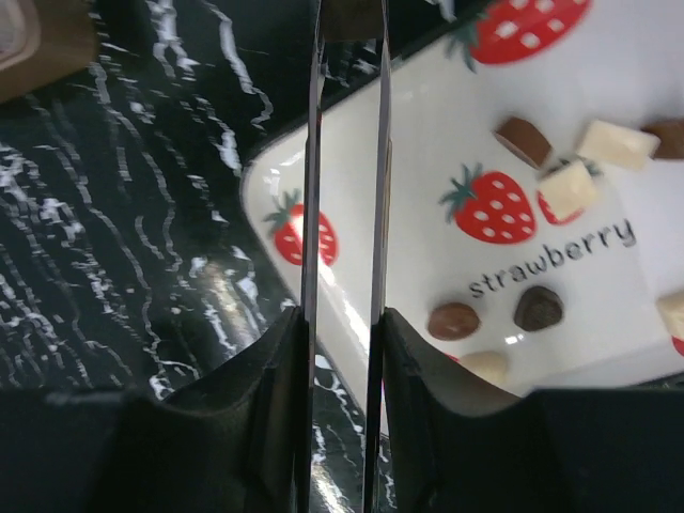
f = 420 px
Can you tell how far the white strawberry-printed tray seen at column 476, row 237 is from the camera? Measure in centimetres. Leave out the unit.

28.8

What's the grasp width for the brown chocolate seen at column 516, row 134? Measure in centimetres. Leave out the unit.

1.9

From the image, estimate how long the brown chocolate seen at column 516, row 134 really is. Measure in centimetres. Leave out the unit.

3.3

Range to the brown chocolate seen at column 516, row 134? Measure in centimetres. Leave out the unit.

25.2

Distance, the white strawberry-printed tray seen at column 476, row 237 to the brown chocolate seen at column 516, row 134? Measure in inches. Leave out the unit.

2.8

